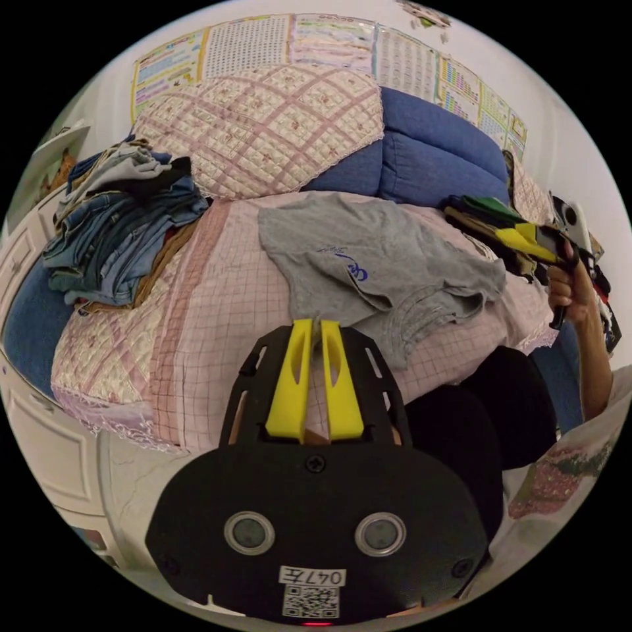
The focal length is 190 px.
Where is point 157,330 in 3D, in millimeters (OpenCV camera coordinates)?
(-442, 21, 386)

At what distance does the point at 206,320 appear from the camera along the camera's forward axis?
1.328 feet

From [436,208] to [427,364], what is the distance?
4.530 ft

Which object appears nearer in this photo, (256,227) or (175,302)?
(175,302)

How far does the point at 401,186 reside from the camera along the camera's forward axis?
1.004 meters

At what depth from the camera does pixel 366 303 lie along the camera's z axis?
44.6 centimetres

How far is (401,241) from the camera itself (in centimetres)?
69.2

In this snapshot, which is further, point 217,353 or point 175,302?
point 175,302

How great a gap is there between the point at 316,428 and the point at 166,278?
687 millimetres

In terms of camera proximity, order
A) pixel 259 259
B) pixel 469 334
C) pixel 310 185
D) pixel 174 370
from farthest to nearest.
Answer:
1. pixel 310 185
2. pixel 259 259
3. pixel 469 334
4. pixel 174 370

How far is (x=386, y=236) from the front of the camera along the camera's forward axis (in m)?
0.697

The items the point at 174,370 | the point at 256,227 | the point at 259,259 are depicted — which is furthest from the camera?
the point at 256,227

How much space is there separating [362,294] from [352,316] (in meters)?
0.077

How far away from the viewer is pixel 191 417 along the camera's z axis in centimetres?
28.3

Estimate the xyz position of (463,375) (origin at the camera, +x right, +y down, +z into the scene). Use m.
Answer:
(0.382, 0.140, 0.394)

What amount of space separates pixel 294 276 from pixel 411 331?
0.339 m

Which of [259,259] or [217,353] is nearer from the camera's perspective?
[217,353]

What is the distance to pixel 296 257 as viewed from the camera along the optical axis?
56.5 cm

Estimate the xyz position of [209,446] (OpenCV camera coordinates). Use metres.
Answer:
(-0.212, 0.235, 0.268)

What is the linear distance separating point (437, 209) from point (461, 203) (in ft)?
0.817

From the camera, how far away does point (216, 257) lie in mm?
565

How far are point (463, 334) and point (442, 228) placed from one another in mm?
838

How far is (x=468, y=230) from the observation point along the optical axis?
909 millimetres
